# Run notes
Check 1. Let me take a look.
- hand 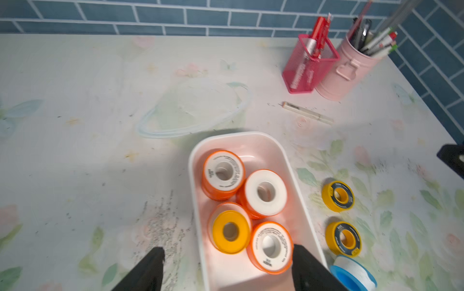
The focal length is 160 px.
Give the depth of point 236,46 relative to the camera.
47.4cm
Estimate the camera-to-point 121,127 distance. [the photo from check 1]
32.9cm
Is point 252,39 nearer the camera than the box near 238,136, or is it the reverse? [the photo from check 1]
the box near 238,136
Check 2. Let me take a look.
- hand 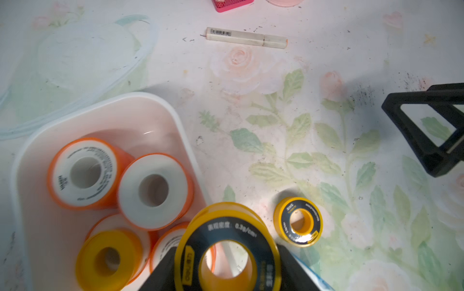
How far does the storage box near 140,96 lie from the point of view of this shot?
17.0cm
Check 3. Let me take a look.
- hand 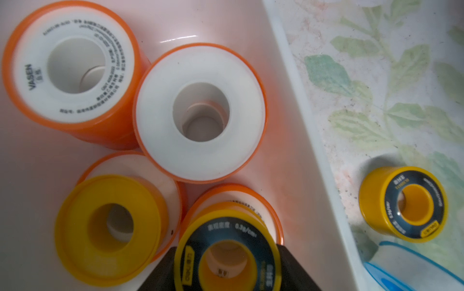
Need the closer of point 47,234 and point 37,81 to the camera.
point 37,81
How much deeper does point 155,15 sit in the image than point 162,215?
3.0cm
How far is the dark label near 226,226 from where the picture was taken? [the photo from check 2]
7.9cm
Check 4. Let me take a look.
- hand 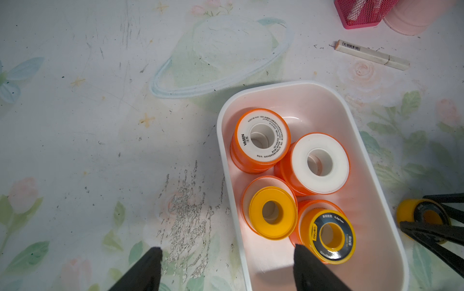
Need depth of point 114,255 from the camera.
21.5cm
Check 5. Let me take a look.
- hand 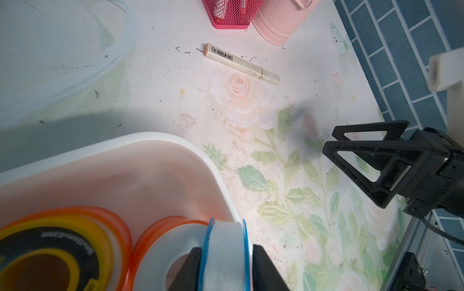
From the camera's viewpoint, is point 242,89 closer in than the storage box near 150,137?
nope
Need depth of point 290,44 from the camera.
31.3cm
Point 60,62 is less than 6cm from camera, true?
nope
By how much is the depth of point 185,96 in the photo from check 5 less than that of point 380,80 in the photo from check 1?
31.3cm
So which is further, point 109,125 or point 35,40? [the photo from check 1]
point 35,40
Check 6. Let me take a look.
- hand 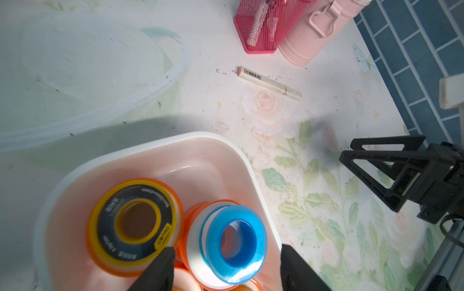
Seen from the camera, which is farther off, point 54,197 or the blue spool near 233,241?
the blue spool near 233,241
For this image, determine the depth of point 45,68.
17.6cm
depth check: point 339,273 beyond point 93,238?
yep
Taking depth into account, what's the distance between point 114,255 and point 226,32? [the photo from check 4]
37.6cm
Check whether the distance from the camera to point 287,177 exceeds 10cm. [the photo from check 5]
yep
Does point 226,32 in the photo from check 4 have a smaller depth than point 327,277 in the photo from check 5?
nope
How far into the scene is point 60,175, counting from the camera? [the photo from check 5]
9.7cm
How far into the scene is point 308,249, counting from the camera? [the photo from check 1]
24.1cm
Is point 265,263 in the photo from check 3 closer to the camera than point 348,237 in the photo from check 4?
yep
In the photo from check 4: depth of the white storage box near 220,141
18.5cm
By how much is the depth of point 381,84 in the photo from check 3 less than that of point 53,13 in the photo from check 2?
10.9cm
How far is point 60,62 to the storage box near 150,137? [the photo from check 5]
12.5cm
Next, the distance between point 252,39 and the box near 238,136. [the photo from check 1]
37.2cm
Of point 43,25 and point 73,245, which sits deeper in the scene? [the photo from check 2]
point 43,25
